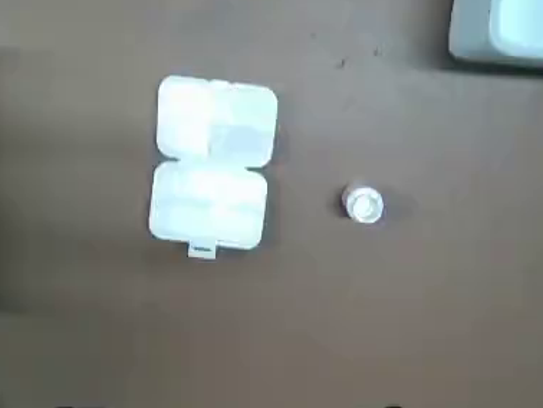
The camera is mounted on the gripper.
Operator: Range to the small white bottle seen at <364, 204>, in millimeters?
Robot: Around 508 mm
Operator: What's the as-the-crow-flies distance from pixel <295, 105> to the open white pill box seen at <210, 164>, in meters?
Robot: Around 0.099 m
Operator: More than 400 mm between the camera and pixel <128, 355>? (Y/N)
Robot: Y
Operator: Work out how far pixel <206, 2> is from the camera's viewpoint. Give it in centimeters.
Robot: Around 52.2 cm
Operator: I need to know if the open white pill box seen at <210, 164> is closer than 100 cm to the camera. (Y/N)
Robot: Y
